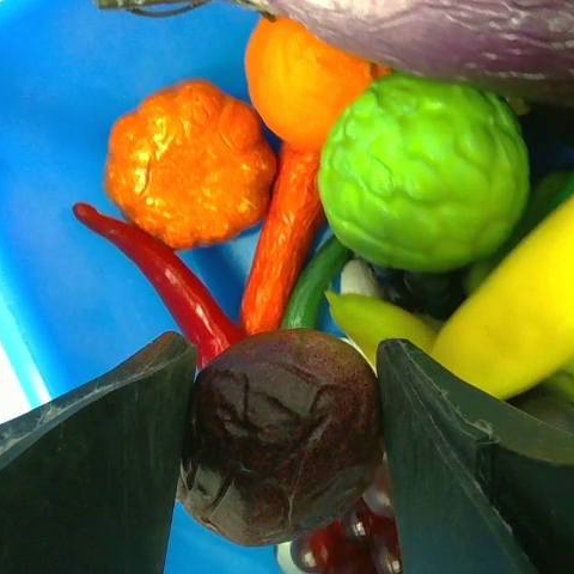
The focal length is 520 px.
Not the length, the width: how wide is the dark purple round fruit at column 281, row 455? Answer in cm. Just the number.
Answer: 4.7
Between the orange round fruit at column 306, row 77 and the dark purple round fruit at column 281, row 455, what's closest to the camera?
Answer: dark purple round fruit
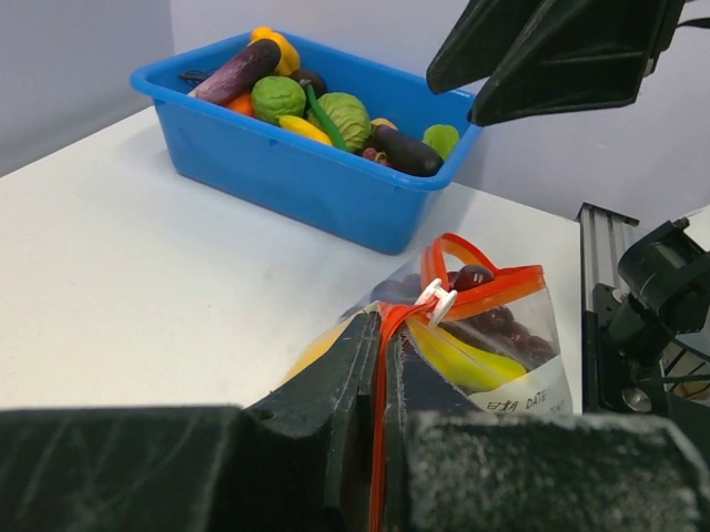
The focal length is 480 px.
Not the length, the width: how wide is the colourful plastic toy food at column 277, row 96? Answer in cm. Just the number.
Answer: 6.7
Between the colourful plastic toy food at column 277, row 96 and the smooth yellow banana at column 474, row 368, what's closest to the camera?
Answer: smooth yellow banana
